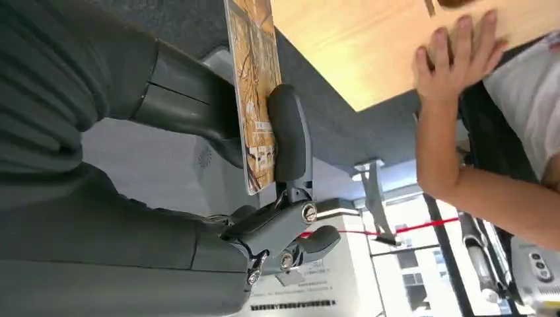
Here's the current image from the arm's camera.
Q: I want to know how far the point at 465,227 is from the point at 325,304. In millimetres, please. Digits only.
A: 3937
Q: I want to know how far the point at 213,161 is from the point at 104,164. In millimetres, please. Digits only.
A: 1760
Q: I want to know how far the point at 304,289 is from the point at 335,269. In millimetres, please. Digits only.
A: 723
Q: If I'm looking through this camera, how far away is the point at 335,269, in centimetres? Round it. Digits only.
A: 516
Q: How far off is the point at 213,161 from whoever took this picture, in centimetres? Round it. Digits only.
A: 127
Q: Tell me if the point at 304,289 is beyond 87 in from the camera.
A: yes
